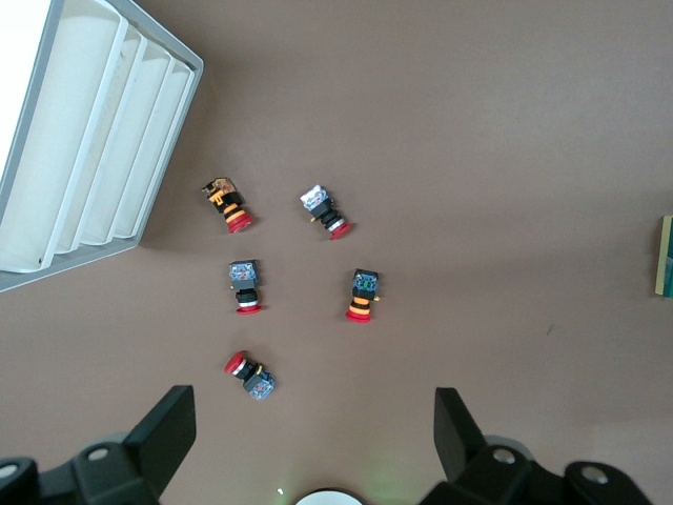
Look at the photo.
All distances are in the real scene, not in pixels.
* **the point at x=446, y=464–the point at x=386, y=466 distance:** 62.4 cm
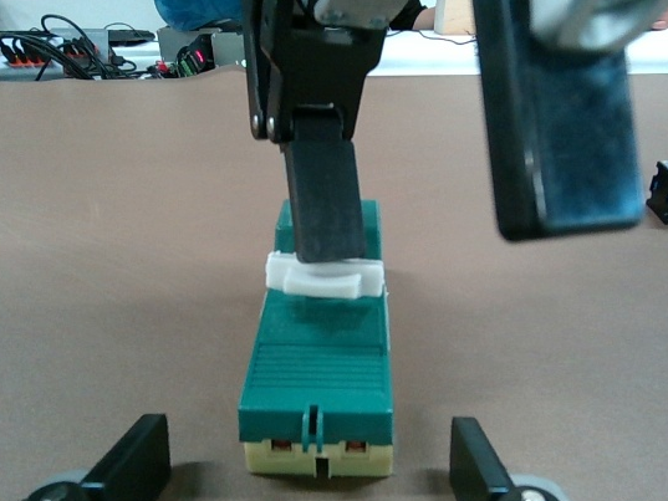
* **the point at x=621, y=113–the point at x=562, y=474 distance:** 10.7 cm
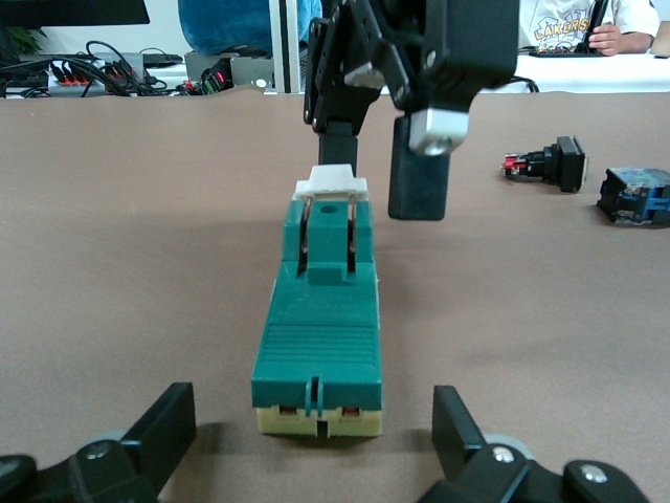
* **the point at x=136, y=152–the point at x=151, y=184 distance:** 10.3 cm
